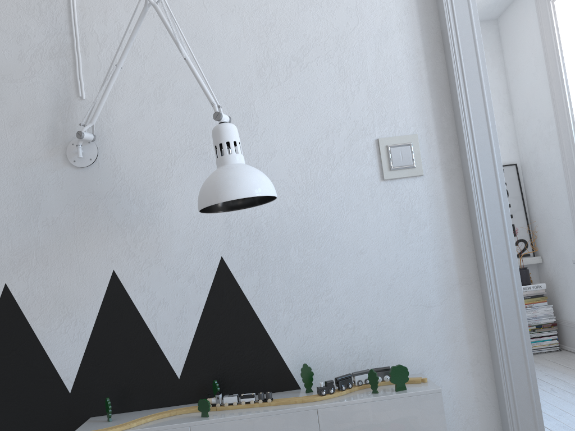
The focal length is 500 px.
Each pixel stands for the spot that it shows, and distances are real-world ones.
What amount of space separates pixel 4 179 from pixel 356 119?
1071 millimetres

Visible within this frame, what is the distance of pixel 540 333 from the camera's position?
401 cm

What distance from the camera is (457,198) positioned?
1510 millimetres

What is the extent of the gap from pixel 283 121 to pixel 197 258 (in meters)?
0.49

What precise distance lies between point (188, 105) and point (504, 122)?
12.2ft

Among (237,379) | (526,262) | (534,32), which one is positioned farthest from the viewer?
(526,262)

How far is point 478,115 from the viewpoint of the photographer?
1.48 m

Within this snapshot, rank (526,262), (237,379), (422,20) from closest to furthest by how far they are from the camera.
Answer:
(237,379), (422,20), (526,262)

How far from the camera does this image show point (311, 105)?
1.52m

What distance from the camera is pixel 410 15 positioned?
61.2 inches

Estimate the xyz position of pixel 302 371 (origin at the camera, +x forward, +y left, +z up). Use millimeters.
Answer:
(1408, -42, -429)

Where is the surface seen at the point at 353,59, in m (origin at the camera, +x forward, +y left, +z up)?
(1.54, -0.20, 0.50)

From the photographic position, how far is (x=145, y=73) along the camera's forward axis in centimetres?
152

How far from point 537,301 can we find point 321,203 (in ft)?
10.7

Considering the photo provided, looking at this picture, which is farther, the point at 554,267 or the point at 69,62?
the point at 554,267

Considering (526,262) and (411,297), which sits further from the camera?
(526,262)

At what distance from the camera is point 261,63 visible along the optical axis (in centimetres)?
153

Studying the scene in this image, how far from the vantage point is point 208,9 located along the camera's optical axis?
154 cm

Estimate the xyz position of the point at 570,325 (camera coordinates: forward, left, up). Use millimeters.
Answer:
(3929, -2231, -834)

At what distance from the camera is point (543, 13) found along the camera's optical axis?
3793 millimetres

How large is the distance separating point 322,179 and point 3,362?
42.2 inches

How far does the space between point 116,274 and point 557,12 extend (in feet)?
12.2
